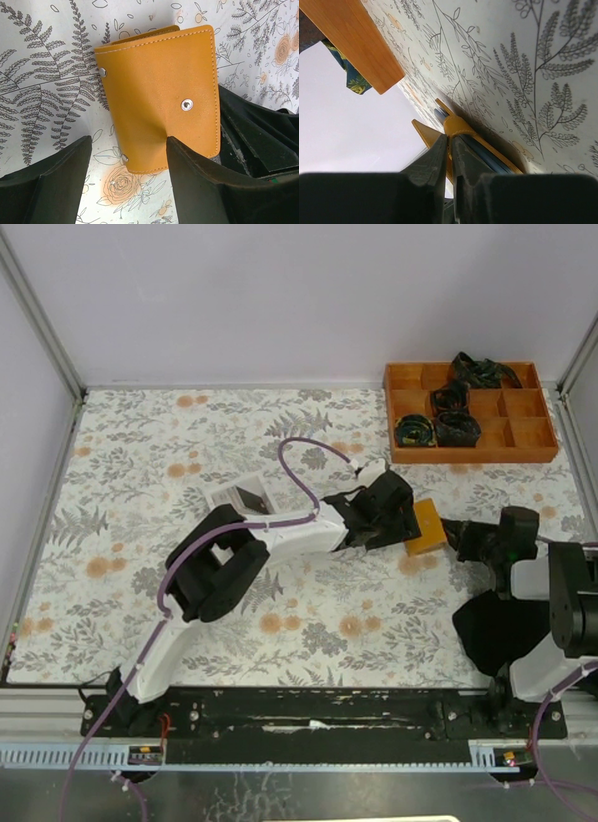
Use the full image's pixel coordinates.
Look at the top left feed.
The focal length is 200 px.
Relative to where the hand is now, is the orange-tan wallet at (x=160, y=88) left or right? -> right
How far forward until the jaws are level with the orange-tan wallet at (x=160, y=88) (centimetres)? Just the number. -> 1.7
